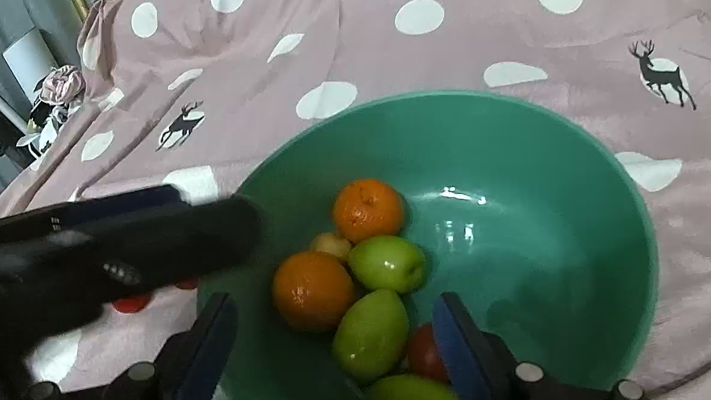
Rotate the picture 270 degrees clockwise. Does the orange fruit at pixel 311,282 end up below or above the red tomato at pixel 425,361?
below

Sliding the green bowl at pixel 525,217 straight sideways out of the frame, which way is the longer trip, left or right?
left

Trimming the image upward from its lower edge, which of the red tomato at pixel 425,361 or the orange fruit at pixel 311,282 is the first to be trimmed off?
the red tomato

